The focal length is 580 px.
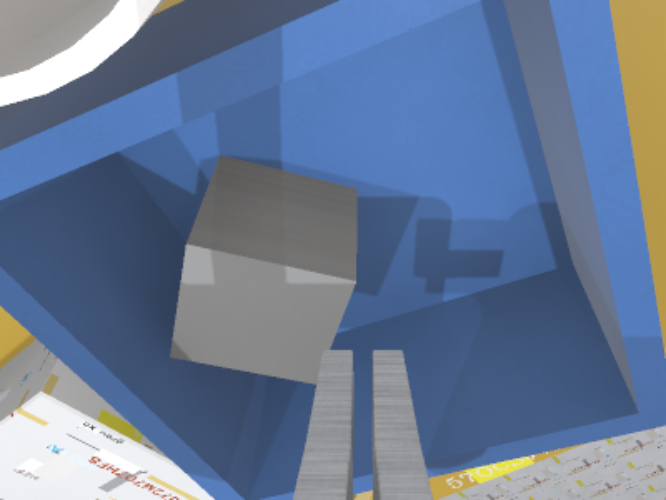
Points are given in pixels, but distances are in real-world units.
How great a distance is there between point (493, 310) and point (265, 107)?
0.299 ft

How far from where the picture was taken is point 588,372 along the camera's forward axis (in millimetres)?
149

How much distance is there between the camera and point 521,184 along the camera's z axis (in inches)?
6.33

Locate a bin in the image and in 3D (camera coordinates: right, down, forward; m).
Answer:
(380, 134), at (0.013, -0.030, 0.153)

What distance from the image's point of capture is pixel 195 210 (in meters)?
0.171

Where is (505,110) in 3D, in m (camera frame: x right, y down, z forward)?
(0.044, -0.036, 0.147)

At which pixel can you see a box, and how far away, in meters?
(77, 460), 0.187 meters

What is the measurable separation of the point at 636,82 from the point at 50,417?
0.184m

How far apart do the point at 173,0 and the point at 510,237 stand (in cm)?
11.1

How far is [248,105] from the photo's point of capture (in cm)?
14.9

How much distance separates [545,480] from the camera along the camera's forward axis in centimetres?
185.2

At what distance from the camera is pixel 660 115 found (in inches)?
5.88

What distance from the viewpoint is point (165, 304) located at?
159mm

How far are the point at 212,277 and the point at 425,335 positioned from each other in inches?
3.03

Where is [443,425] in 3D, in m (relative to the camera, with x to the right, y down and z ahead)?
(0.030, 0.047, 0.157)

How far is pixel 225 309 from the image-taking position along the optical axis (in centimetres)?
14.1

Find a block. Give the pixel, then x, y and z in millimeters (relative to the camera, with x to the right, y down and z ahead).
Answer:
(267, 272), at (-15, 5, 133)
